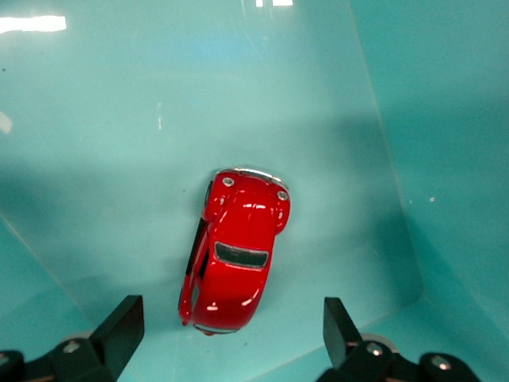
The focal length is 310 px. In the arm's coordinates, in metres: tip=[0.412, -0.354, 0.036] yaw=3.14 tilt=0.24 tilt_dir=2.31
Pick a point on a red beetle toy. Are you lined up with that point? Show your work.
Red beetle toy: pixel (238, 259)
Spot straight below the gripper: (235, 299)
Error right in the picture ~ 0.003 m
Error up in the picture ~ 0.024 m
Picture right, in the arm's axes = (cos(yaw), sin(yaw)) = (cos(3.14), sin(3.14)) = (-1.000, 0.002)
Picture up, in the arm's axes = (-sin(yaw), cos(yaw)) = (-0.002, -1.000)
Move = error right * picture right + error up * picture up = 0.003 * (-1.000, 0.002) + 0.024 * (-0.002, -1.000) = (-0.003, -0.024) m
Target = tip + move = (0.412, -0.354) + (-0.003, -0.024) = (0.409, -0.378) m
Length of the move = sqrt((-0.003)**2 + (-0.024)**2) = 0.024 m
Lined up (within 0.02 m)? 0.024 >= 0.02, so no
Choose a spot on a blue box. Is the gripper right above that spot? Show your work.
Blue box: pixel (445, 119)
Spot straight below the gripper: (235, 299)
Error right in the picture ~ 0.099 m
Error up in the picture ~ 0.095 m
Picture right, in the arm's axes = (cos(yaw), sin(yaw)) = (cos(3.14), sin(3.14)) = (-1.000, 0.002)
Picture up, in the arm's axes = (-sin(yaw), cos(yaw)) = (-0.002, -1.000)
Move = error right * picture right + error up * picture up = 0.099 * (-1.000, 0.002) + 0.095 * (-0.002, -1.000) = (-0.099, -0.095) m
Target = tip + move = (0.412, -0.354) + (-0.099, -0.095) = (0.313, -0.449) m
Length of the move = sqrt((-0.099)**2 + (-0.095)**2) = 0.137 m
Lined up (within 0.02 m)? 0.137 >= 0.02, so no
